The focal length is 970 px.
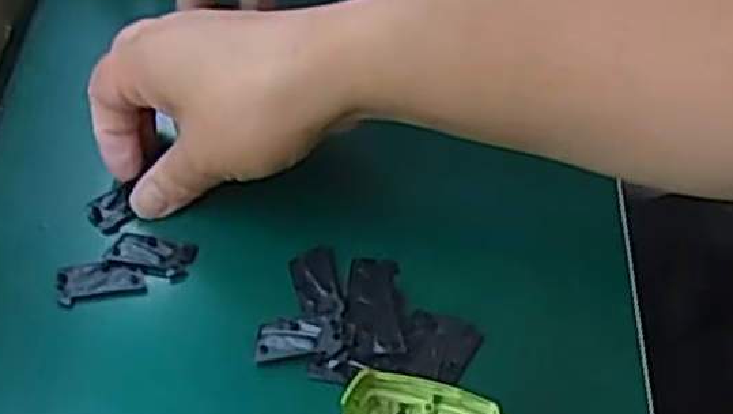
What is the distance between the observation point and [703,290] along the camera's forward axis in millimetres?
670

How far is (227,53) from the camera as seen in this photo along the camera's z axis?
0.36 metres

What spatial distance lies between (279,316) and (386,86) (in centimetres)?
10.3

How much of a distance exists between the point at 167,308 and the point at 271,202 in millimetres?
62

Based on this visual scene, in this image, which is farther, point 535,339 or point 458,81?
point 535,339

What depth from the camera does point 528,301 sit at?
0.39m

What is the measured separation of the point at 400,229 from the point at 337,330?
56 millimetres

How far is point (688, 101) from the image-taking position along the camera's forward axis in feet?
1.07

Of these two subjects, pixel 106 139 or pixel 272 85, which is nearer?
pixel 272 85

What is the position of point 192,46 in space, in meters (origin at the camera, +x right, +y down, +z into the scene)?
(-0.065, -0.060, 0.369)

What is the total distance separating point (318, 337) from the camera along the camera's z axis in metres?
0.37

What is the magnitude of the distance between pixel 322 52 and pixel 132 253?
124mm

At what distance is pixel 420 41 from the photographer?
1.117ft

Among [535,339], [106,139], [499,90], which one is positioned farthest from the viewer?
[106,139]

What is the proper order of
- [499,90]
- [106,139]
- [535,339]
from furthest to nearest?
1. [106,139]
2. [535,339]
3. [499,90]

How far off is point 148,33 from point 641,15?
187mm

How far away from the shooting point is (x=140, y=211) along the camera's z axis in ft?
1.37

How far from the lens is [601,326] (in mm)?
375

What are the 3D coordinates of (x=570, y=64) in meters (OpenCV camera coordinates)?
(0.071, -0.050, 0.335)

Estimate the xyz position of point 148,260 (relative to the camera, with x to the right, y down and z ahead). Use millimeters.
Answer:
(-89, 22, 404)

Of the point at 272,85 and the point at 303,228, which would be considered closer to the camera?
the point at 272,85

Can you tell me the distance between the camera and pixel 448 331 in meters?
0.38
